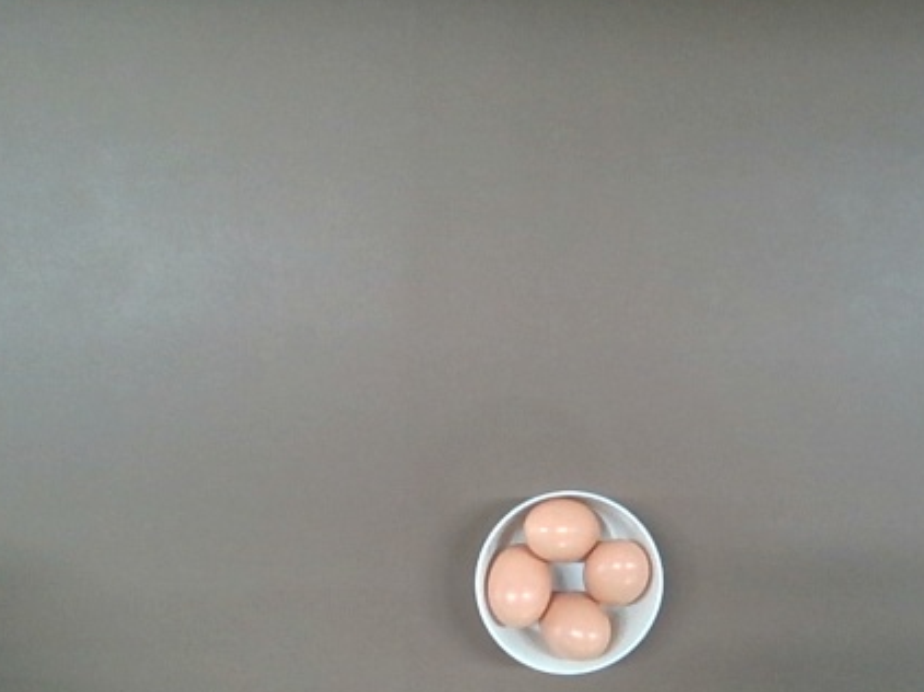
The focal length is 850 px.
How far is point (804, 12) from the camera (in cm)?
53.8
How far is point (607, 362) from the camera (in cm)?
56.8
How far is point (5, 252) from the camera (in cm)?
55.7
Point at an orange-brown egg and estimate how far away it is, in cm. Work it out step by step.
Pixel: (576, 631)
Endpoints: (541, 627), (609, 627)
Apparent size = 609 − 541 = 68 px
Real size ≈ 4.4 cm
Depth = focal length × real size / apparent size = 850 × 4.4 / 68 = 55.0 cm
